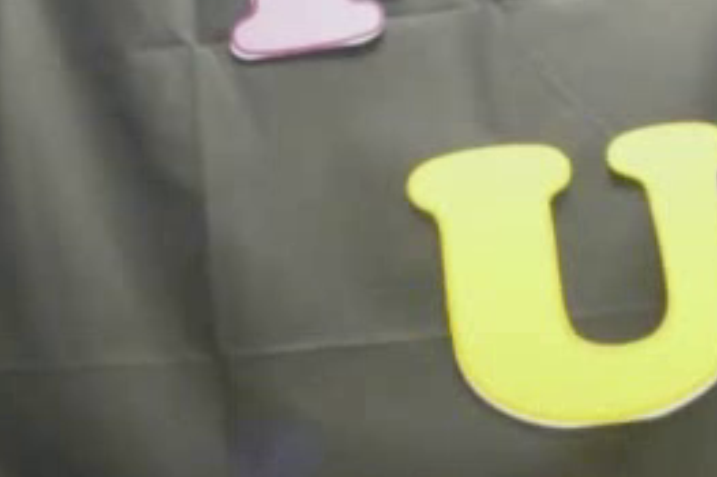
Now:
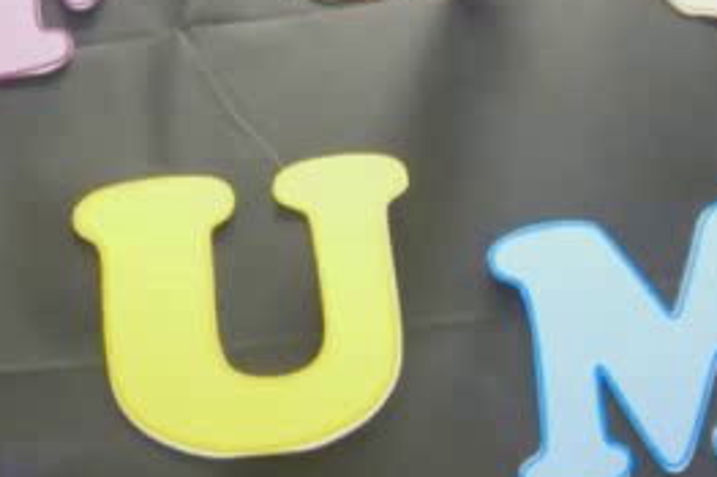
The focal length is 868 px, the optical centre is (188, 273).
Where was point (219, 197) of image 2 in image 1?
[555, 165]
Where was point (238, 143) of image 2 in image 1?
[563, 112]
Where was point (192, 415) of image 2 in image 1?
[539, 386]
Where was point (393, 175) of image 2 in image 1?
out of view
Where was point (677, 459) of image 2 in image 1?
out of view
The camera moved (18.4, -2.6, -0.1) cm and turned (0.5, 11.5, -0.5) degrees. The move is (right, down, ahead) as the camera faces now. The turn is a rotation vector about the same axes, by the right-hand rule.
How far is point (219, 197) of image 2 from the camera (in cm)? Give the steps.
Match in image 1: (555, 165)
Lens distortion: too large to triangulate
Depth by eye ≈ 94.0 cm
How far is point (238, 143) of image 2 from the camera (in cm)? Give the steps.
Match in image 1: (563, 112)
Lens distortion: too large to triangulate
Depth by eye ≈ 96.0 cm
